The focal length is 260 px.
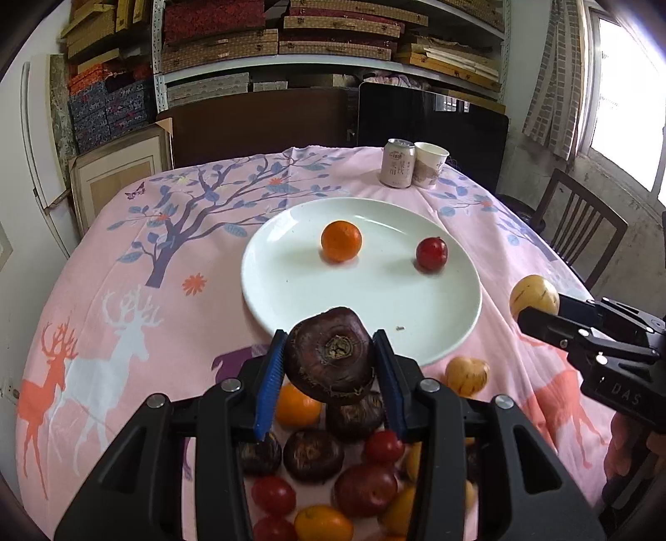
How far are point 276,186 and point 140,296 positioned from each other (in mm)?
309

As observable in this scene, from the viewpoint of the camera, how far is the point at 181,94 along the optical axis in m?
0.814

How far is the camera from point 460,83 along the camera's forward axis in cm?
99.3

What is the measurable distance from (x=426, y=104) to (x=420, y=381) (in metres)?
1.320

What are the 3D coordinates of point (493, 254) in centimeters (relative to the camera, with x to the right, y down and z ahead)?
(24.4, -2.9, 32.4)

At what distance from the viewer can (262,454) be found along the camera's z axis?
13.8cm

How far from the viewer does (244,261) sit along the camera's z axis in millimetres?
247

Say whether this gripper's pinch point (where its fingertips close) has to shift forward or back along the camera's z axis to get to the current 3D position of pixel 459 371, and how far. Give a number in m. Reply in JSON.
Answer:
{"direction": "forward", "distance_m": 0.047}

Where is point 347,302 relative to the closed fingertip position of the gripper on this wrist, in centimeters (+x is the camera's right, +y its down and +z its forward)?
(1.9, -0.6, 12.7)

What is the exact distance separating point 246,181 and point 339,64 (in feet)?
3.088

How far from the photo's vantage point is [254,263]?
0.257 m

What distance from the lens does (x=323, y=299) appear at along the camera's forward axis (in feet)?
0.848

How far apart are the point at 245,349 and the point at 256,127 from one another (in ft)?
3.578

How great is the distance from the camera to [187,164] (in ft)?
3.222

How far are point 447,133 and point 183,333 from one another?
139.4 centimetres

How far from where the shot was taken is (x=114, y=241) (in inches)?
12.49

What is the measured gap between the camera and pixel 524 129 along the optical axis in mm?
983

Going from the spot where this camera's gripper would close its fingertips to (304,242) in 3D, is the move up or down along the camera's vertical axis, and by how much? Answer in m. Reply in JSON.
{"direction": "up", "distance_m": 0.074}

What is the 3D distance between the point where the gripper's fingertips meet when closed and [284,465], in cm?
10.2

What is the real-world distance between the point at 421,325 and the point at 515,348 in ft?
0.384

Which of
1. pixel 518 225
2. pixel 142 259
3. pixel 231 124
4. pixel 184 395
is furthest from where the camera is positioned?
pixel 231 124

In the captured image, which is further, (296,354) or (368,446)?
(368,446)

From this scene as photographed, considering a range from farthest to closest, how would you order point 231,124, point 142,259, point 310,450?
point 231,124
point 142,259
point 310,450

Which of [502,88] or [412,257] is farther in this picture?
[502,88]

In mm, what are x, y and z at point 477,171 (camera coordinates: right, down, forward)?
(877, -606, 1242)

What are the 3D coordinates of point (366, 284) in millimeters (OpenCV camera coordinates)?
(41, 12, 276)

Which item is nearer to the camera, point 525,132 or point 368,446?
point 368,446
